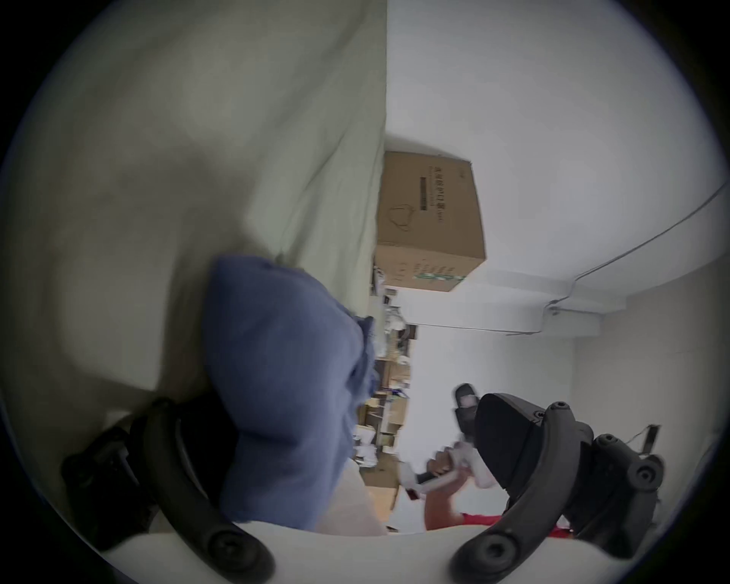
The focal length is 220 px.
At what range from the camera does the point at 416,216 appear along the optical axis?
881 mm

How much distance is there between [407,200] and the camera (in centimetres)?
90.5

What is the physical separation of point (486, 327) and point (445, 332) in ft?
2.31

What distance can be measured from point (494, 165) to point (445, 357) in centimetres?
299.1

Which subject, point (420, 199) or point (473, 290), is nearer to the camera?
point (420, 199)

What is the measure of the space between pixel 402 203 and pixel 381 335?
0.59 metres

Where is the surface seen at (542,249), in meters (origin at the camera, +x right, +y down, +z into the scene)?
(1.703, -0.420, 1.595)

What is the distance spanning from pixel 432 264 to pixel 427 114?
2.365ft

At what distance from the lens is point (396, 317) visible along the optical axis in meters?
1.57

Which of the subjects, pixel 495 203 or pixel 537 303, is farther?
pixel 537 303

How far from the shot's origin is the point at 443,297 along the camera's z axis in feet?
10.92

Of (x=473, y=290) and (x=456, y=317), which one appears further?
(x=456, y=317)

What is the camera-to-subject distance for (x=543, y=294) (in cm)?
245.5

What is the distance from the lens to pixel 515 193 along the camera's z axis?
1.09m

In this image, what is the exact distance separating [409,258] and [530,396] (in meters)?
4.10

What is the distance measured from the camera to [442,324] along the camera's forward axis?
324.7 centimetres

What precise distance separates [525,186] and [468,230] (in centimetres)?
68.4

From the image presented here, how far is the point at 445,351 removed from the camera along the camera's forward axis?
3.30 meters

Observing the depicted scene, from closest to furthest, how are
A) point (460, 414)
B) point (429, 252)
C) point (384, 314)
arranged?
point (460, 414)
point (429, 252)
point (384, 314)

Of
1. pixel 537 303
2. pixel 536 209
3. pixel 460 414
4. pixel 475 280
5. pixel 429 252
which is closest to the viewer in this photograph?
pixel 460 414

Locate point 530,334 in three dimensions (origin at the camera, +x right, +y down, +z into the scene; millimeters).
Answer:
(3077, 780, 3223)

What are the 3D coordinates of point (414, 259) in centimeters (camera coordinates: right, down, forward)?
(21.7, -14.6, 92.9)

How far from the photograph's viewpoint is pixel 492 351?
325.5 centimetres
